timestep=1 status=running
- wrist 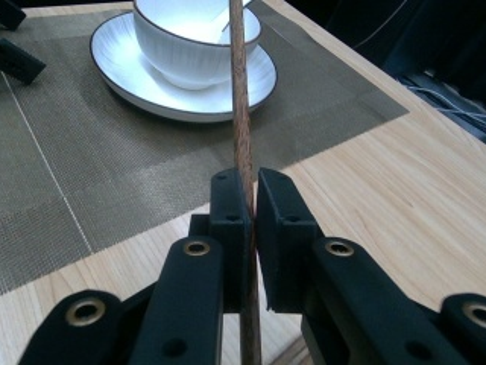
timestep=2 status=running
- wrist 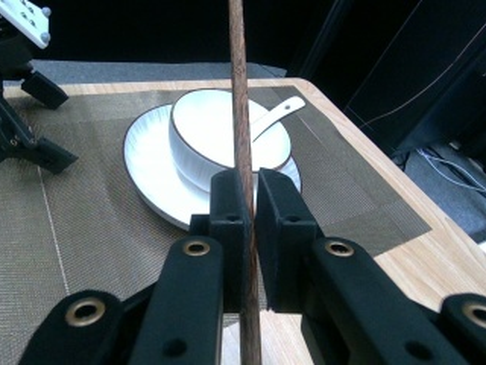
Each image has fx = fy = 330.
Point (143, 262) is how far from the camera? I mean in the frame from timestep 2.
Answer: ~0.262 m.
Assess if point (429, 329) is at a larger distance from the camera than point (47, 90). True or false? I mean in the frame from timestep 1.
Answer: False.
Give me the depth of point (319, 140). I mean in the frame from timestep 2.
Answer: ~0.470 m.
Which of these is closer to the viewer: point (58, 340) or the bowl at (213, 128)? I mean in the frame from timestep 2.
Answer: Point (58, 340).
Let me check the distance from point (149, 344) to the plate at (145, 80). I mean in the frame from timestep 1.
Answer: ~0.309 m.
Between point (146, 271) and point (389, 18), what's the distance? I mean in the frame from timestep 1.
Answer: ~1.396 m.
